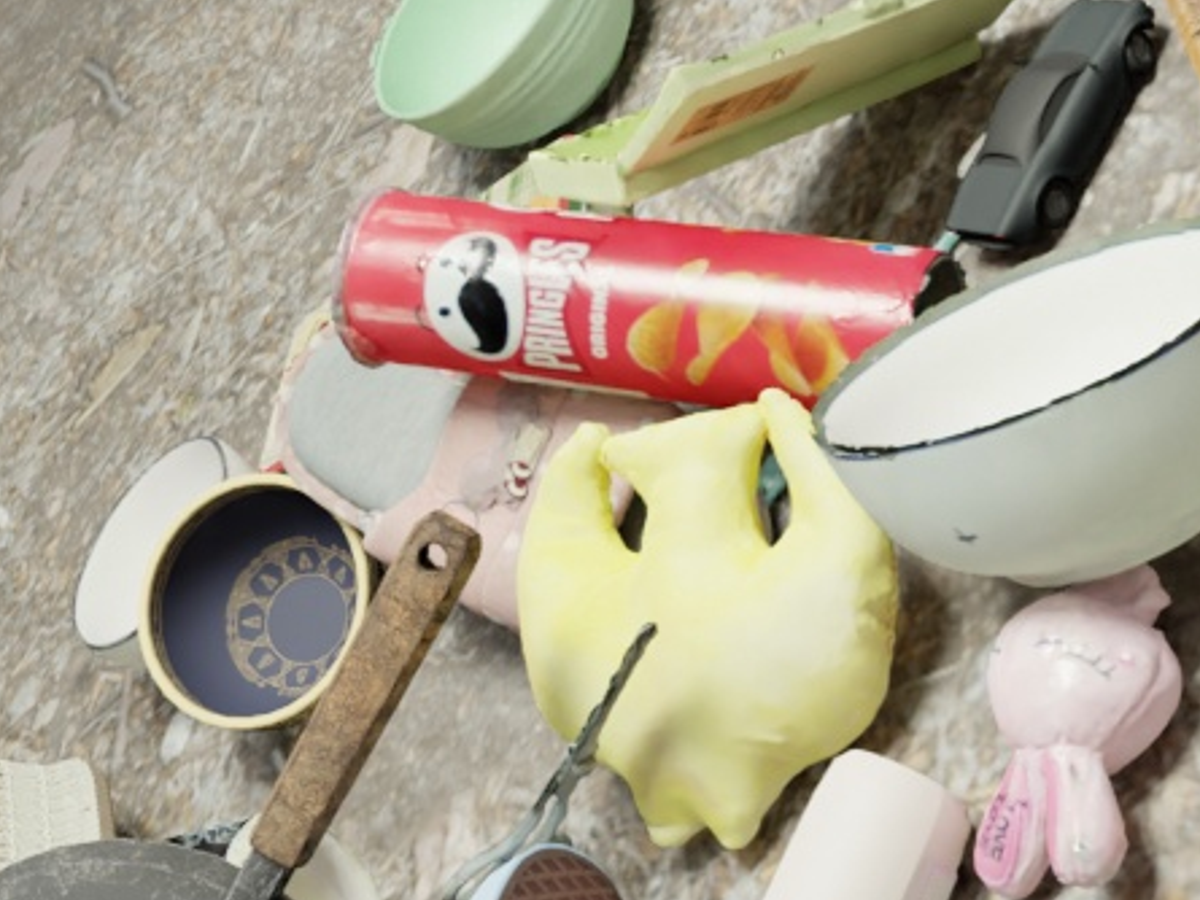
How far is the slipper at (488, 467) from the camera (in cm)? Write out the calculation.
Opposite edges: (306, 320), (664, 418)
Physical span across the view ~ 15.0 cm
Span in the image = sqrt((664 - 306)**2 + (418 - 320)**2) = 371 px
Focal length ~ 2470 px
Distance from the camera = focal length * physical span / span in the image = 2470 * 15.0 / 371 = 99.9 cm
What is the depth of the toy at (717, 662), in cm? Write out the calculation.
Opposite edges: (737, 404), (737, 851)
Physical span across the view ~ 15.7 cm
Span in the image = 851 - 404 = 447 px
Distance from the camera = focal length * physical span / span in the image = 2470 * 15.7 / 447 = 86.8 cm
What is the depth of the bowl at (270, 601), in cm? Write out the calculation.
Opposite edges: (306, 492), (182, 713)
Physical span across the view ~ 11.3 cm
Span in the image = sqrt((306 - 182)**2 + (713 - 492)**2) = 253 px
Distance from the camera = focal length * physical span / span in the image = 2470 * 11.3 / 253 = 110.3 cm
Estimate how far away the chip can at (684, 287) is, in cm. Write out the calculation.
Opposite edges: (352, 223), (956, 288)
Physical span across the view ~ 22.8 cm
Span in the image = sqrt((956 - 352)**2 + (288 - 223)**2) = 607 px
Distance from the camera = focal length * physical span / span in the image = 2470 * 22.8 / 607 = 92.8 cm
